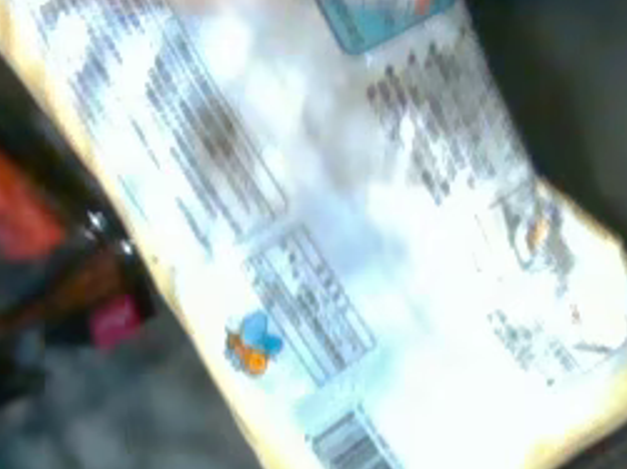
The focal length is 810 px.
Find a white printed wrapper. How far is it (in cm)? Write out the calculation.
Pixel: (433, 328)
Endpoints: (156, 274), (484, 64)
Size in pixels = √((484 − 156)² + (274 − 64)²) = 389 px
Actual size ≈ 10.0 cm
Depth = focal length × actual size ÷ size in pixels = 810 × 10.0 ÷ 389 = 20.8 cm
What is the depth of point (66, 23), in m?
0.201
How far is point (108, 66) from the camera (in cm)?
20.1
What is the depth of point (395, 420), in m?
0.223
